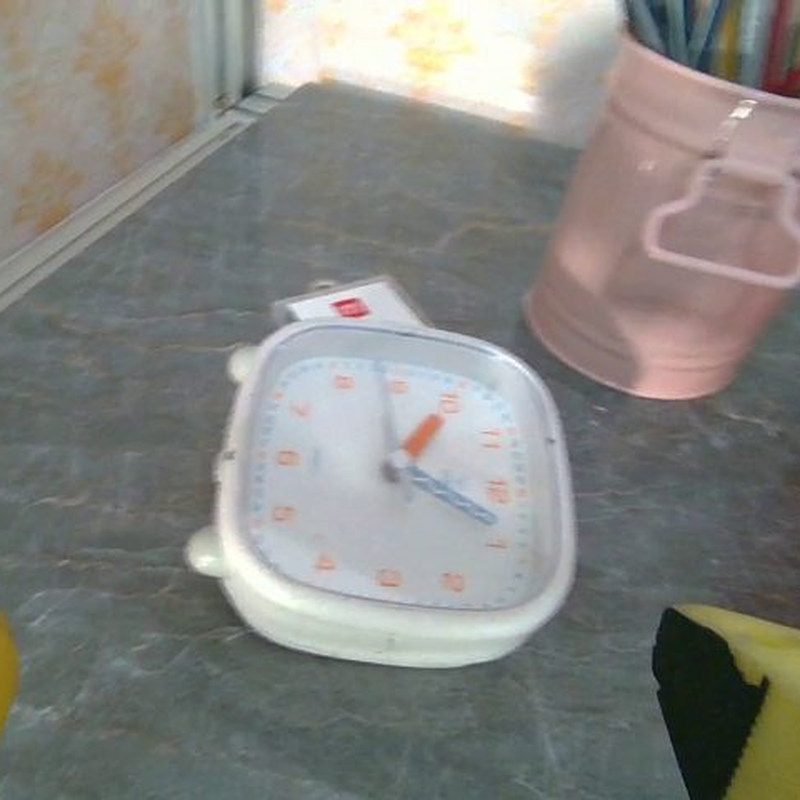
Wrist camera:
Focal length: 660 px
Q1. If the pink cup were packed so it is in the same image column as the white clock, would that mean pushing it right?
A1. No

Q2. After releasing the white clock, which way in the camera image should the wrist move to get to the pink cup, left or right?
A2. Right

